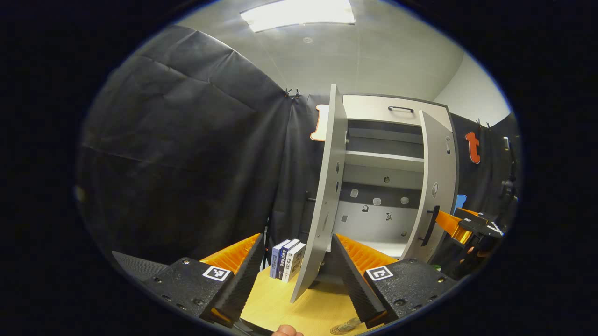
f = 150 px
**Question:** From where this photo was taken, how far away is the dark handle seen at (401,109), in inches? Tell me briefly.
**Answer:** 18.2 inches or so.

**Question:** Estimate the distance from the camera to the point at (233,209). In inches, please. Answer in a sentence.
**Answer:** It's roughly 25.5 inches from the lens.

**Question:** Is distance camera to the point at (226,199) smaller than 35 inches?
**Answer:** yes

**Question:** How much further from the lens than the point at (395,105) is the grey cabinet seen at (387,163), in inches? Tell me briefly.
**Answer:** 4.0 inches behind.

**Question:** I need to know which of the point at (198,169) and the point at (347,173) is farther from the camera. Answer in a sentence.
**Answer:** The point at (347,173) is further.

